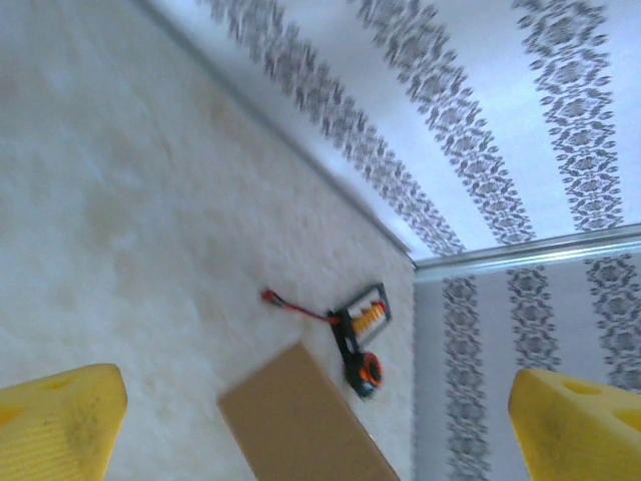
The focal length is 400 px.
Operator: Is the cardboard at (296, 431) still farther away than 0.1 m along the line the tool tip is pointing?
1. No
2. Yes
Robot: 1. No
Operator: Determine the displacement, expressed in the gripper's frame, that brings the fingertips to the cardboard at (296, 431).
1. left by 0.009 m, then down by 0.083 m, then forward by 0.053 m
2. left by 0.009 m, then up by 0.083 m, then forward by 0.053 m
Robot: 1. left by 0.009 m, then down by 0.083 m, then forward by 0.053 m
